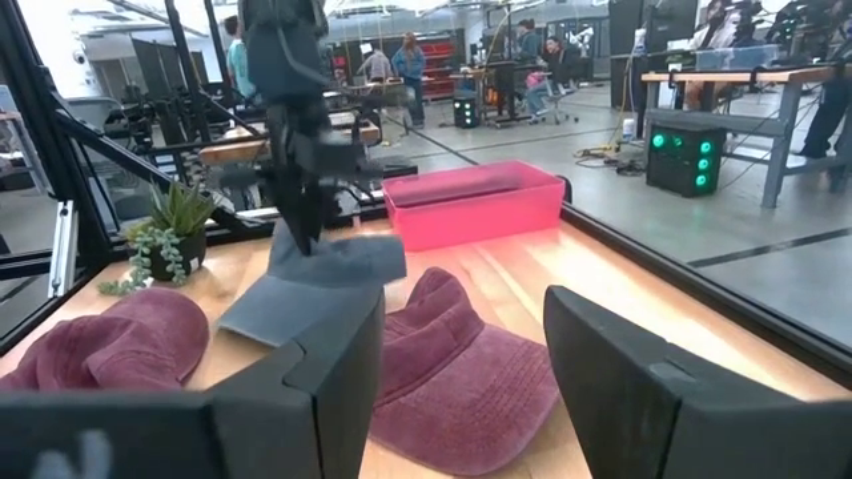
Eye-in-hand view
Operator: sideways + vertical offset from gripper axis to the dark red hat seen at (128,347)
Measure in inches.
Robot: 9.9 in to the left, 5.8 in down
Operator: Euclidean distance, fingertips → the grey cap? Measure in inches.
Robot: 15.0 in
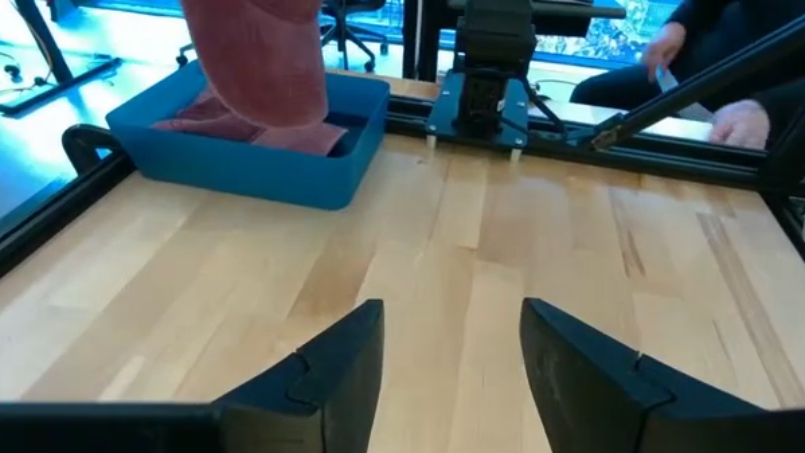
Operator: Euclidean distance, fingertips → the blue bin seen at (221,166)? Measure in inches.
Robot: 15.4 in
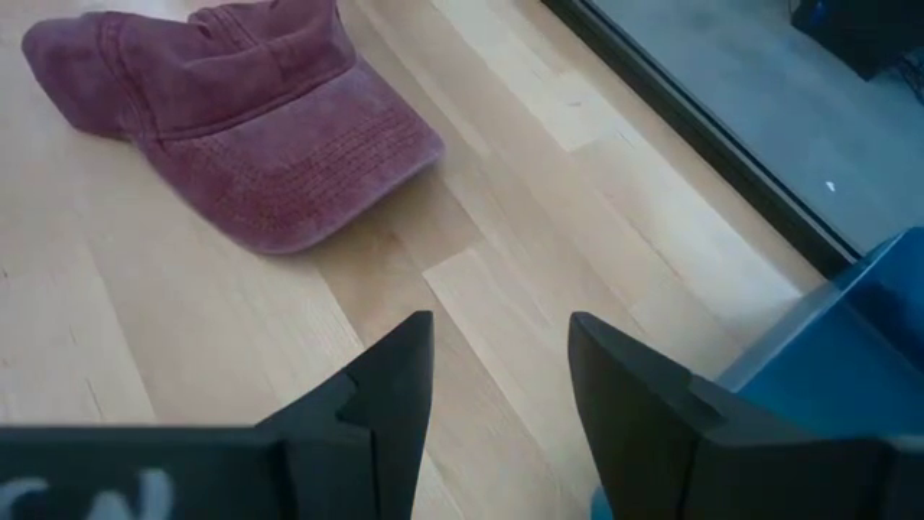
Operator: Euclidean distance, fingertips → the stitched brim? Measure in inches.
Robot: 6.8 in
